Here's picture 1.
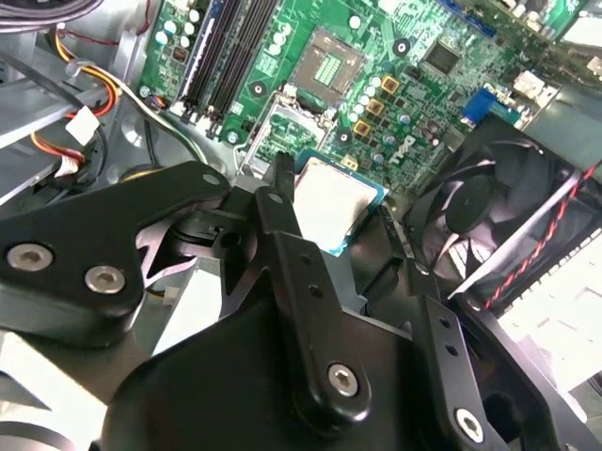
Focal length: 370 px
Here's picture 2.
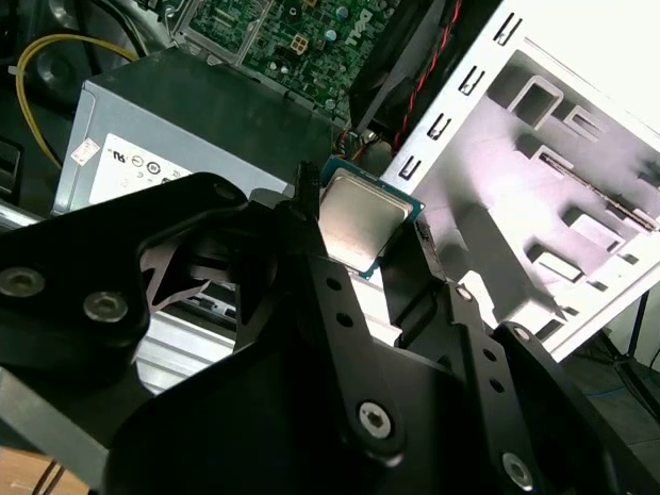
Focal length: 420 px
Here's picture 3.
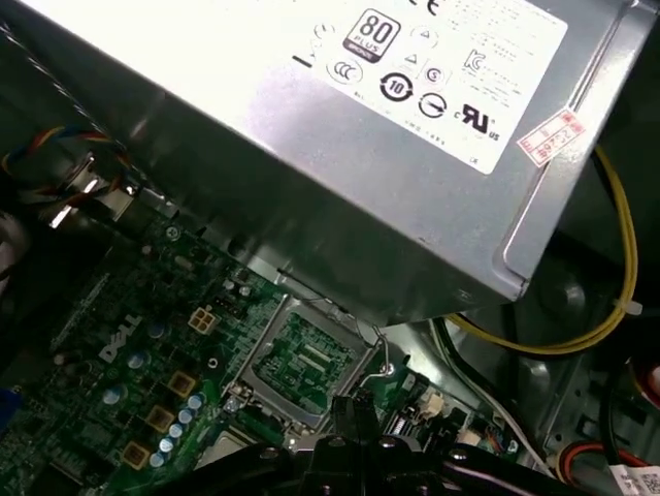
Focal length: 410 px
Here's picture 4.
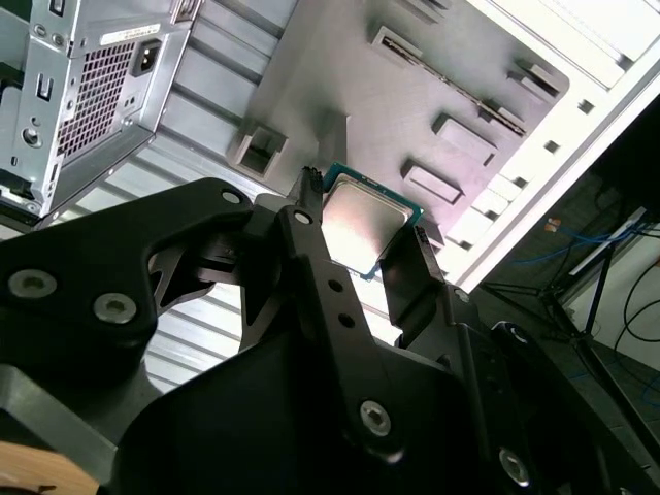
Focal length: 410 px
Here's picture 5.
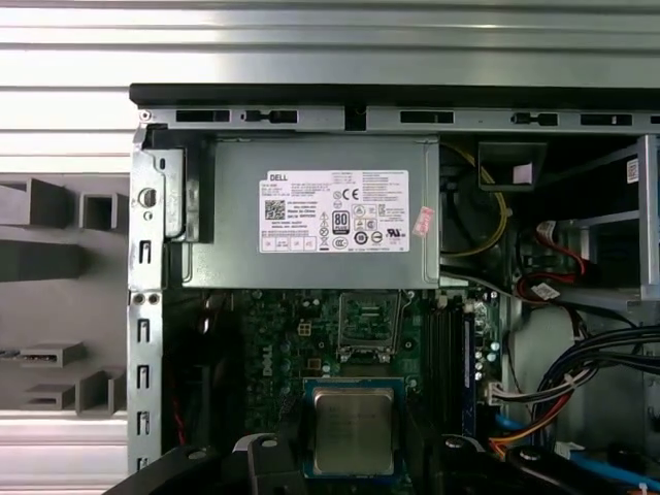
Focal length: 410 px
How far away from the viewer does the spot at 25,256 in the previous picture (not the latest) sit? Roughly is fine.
About 0.07 metres.

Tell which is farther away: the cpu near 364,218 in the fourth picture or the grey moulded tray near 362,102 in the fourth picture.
The grey moulded tray.

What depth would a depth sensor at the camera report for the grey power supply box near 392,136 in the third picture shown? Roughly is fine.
About 0.08 metres.

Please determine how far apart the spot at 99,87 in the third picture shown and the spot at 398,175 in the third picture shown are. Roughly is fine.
About 0.08 metres.

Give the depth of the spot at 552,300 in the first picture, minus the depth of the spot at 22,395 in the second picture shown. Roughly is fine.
0.11 metres.

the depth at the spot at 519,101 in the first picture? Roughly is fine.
About 0.26 metres.

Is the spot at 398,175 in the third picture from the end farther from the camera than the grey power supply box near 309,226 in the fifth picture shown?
No.

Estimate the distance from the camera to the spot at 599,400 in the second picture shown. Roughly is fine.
About 1.84 metres.

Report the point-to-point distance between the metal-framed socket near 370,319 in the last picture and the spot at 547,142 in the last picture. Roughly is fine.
About 0.20 metres.

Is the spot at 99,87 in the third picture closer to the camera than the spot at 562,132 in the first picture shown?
Yes.

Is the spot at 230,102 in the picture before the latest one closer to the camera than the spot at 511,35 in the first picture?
No.

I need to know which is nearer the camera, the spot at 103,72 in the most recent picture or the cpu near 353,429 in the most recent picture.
The cpu near 353,429 in the most recent picture.

